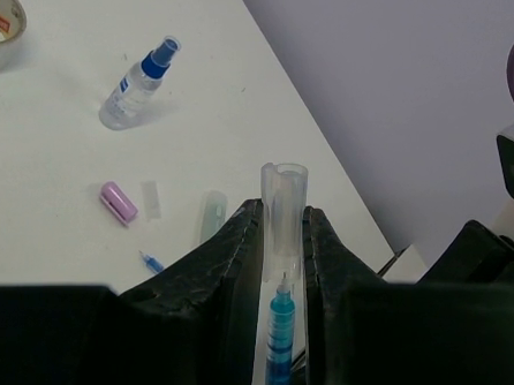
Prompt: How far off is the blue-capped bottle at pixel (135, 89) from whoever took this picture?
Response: roughly 435mm

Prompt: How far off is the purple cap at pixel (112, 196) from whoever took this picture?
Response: roughly 422mm

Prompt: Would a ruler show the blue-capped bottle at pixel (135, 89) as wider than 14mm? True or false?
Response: true

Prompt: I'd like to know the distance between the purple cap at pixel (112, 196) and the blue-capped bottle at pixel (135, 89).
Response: roughly 105mm

